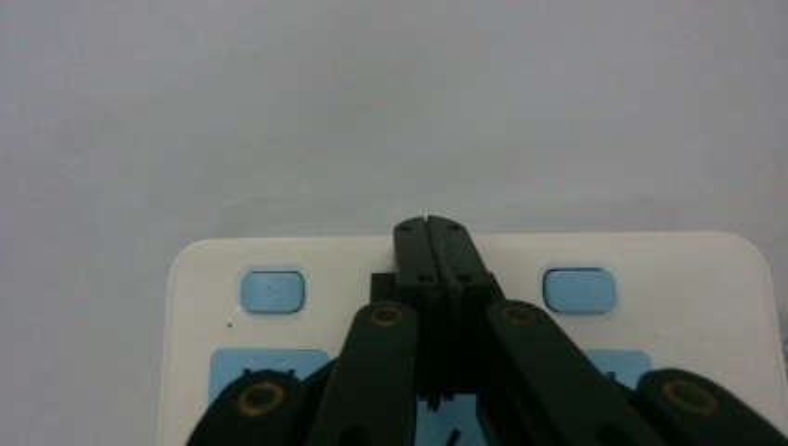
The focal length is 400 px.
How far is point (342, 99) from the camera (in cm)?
15.4
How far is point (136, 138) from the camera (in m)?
0.157
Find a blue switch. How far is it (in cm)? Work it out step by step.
Position in the image: (272, 290)
Opposite edges: (240, 292), (303, 292)
Span in pixels = 303 - 240 = 63 px
Physical span ≈ 1.8 cm
Distance from the camera = focal length × physical span / span in pixels = 400 × 1.8 / 63 = 11.4 cm
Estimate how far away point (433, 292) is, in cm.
7.7
